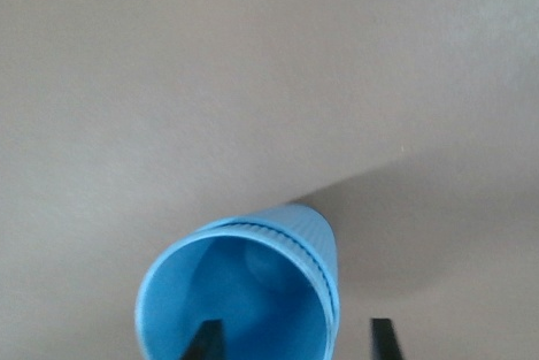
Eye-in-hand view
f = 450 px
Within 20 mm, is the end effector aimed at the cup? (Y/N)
N

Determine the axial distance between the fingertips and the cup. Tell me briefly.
121 mm.

